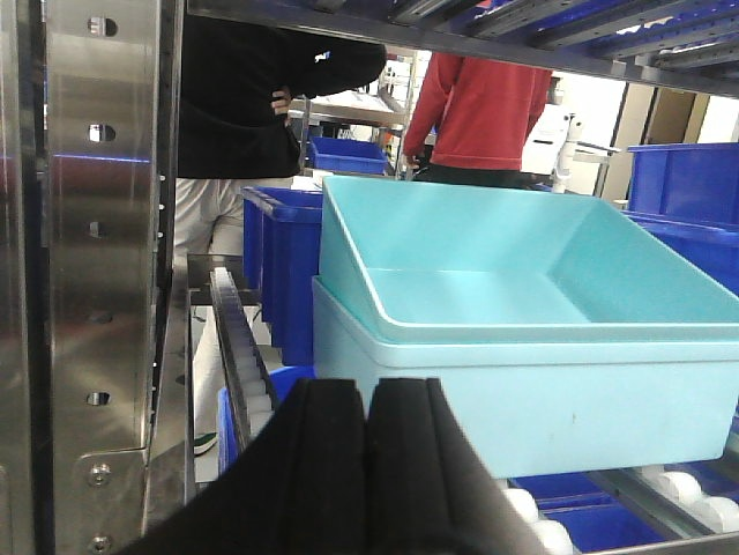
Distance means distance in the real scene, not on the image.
Query: Give me the direct distance from the point at (x=189, y=422) to the point at (x=226, y=334). Roughly is fine.
Result: About 0.25 metres, straight-line.
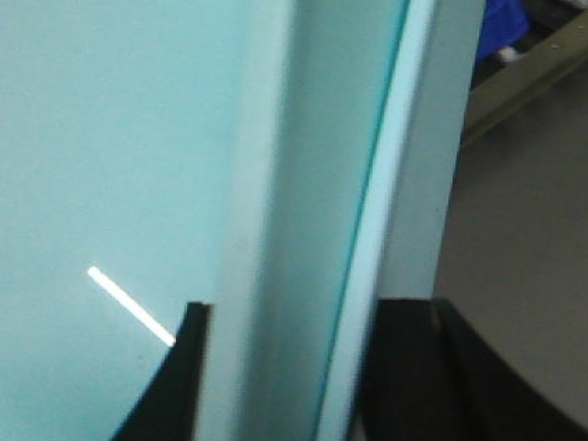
Query: Give me the direct distance from the point at (x=125, y=76) to the point at (x=359, y=394). Roughly is fine.
Result: About 0.14 metres, straight-line.
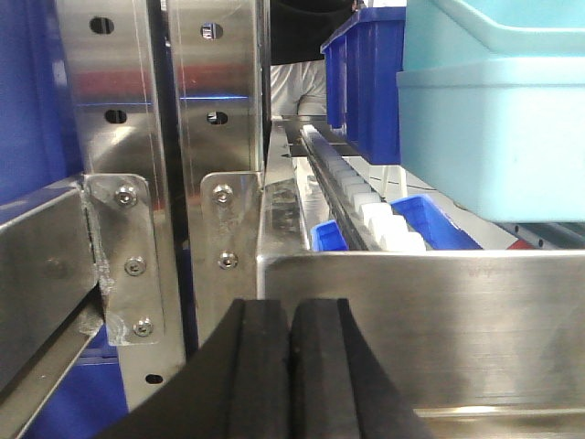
Query: Give me the direct distance from the point at (x=134, y=360) to the point at (x=85, y=323). Roughly is fine.
Result: About 0.05 metres, straight-line.
